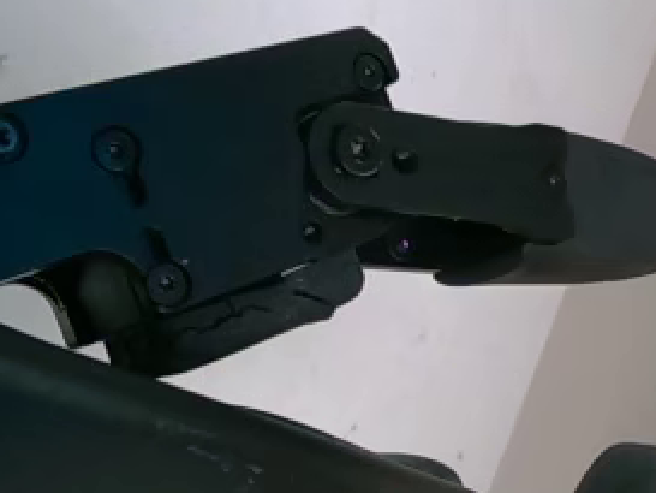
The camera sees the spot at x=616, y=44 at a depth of 61.1 centimetres.
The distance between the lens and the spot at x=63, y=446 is 6.0 centimetres.
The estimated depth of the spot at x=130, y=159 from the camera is 8.3 centimetres.
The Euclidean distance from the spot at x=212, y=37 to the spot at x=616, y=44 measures 39.8 centimetres.
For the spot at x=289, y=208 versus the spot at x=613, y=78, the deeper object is the spot at x=613, y=78.
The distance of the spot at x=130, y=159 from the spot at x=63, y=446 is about 3.0 centimetres.
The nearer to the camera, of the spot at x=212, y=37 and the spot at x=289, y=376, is the spot at x=212, y=37.
